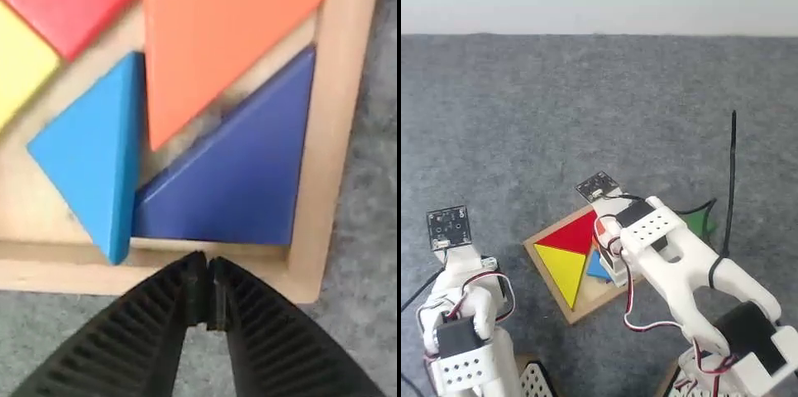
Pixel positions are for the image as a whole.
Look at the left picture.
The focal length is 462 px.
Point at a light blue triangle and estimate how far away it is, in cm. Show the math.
Location: (100, 154)
Endpoints: (27, 146), (141, 160)
Apparent size = √((141 − 27)² + (160 − 146)²) = 115 px
True size ≈ 2.7 cm
Distance = focal length × true size ÷ apparent size = 462 × 2.7 ÷ 115 = 10.8 cm
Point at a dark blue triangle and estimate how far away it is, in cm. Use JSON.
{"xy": [236, 180], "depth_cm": 11.8}
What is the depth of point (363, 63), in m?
0.108
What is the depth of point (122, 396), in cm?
8.0
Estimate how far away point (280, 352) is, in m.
0.091
